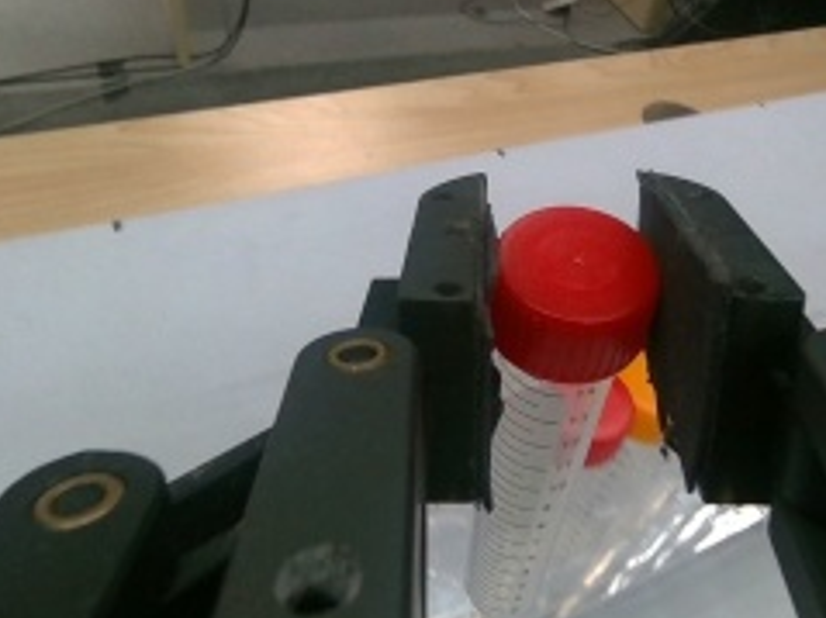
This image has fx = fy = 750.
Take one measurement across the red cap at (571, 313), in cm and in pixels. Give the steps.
Actual size ≈ 2.5 cm
Opposite edges: (561, 383), (588, 212)
Size in pixels = sqrt((588 - 561)^2 + (383 - 212)^2) = 173 px
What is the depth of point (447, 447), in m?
0.080
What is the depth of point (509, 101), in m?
0.500
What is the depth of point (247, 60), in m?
1.652
